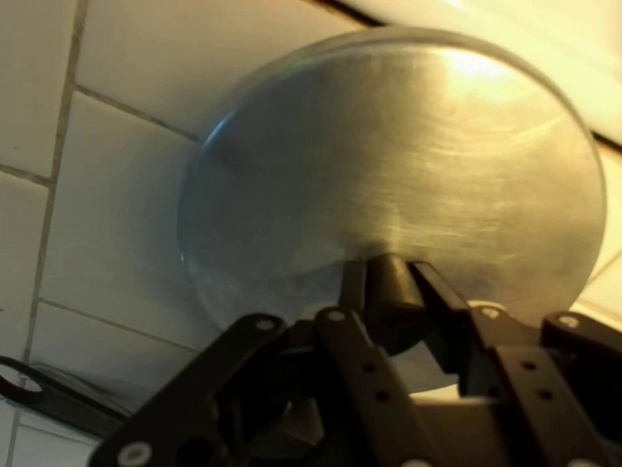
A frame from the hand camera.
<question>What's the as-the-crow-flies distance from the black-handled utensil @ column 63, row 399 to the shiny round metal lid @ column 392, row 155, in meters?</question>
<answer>0.170 m</answer>
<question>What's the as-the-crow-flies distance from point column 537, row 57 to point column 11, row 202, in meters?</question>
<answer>0.206 m</answer>
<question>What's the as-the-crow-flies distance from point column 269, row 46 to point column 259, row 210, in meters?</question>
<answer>0.054 m</answer>
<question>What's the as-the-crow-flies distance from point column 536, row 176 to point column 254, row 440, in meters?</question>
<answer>0.115 m</answer>
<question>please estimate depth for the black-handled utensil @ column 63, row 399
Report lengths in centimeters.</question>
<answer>20.1 cm</answer>
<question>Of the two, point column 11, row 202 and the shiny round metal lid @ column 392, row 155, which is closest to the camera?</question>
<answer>The shiny round metal lid @ column 392, row 155</answer>
